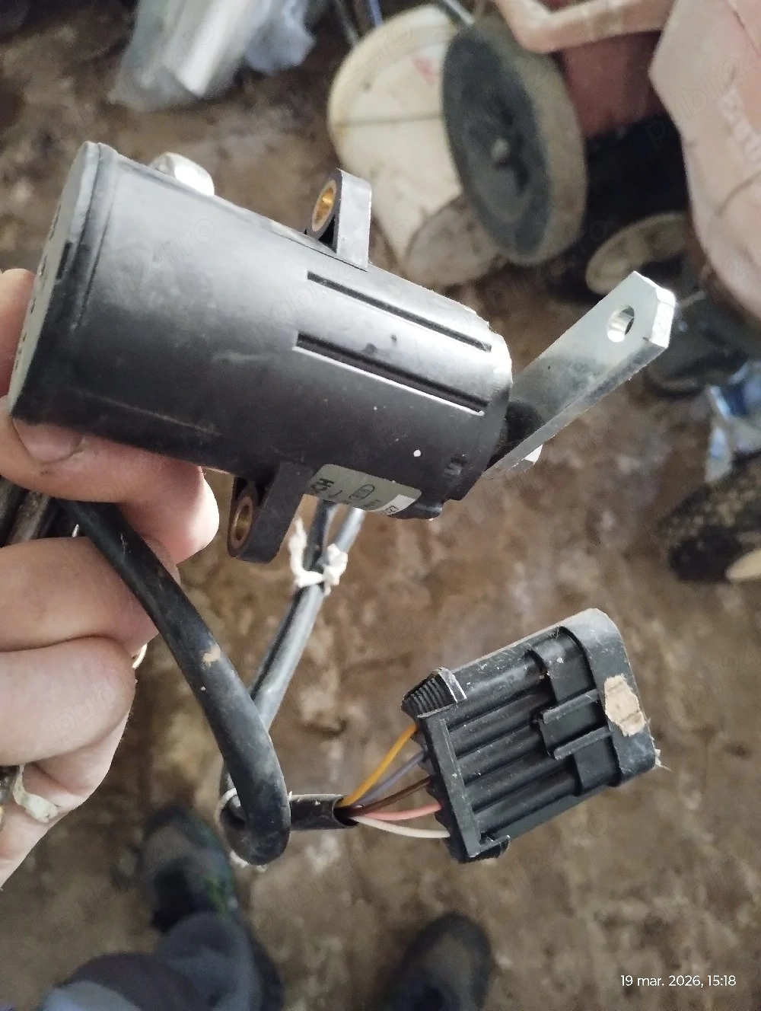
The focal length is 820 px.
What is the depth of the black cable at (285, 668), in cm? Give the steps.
Edge pixels: (353, 508), (219, 809)
True span ≈ 10.3 cm
Apparent span = sqrt((353 - 219)^2 + (809 - 508)^2) = 329 px
Distance from the camera = focal length * true span / apparent span = 820 * 10.3 / 329 = 25.7 cm
